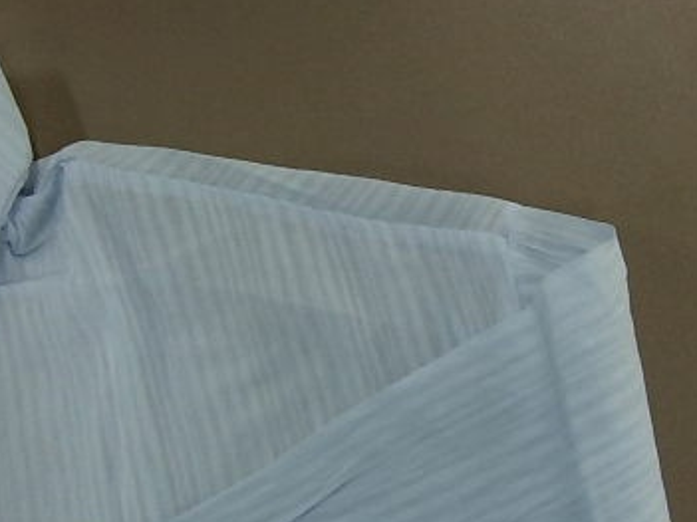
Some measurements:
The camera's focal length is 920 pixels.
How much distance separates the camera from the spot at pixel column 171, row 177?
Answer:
~30.2 centimeters.
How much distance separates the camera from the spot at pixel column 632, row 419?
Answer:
~24.7 centimeters.
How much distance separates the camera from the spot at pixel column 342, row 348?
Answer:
~28.4 centimeters.
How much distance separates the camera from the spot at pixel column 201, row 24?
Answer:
~30.4 centimeters.
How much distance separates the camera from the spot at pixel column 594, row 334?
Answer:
~24.9 centimeters.
